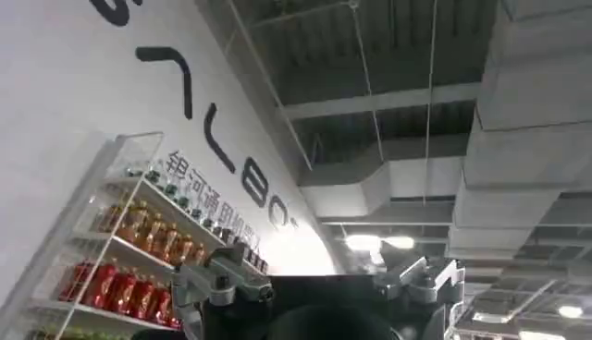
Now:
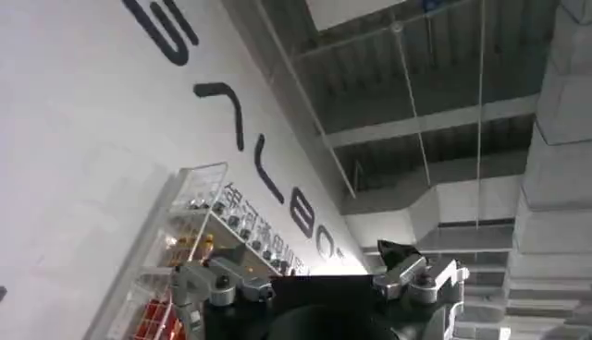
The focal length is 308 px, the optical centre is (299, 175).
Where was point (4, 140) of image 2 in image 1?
out of view
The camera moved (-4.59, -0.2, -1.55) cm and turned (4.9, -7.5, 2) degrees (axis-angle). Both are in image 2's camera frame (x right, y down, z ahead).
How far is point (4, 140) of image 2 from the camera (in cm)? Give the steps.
Same point in image 1: out of view, so can't triangulate
Estimated depth ≈ 94.9 cm
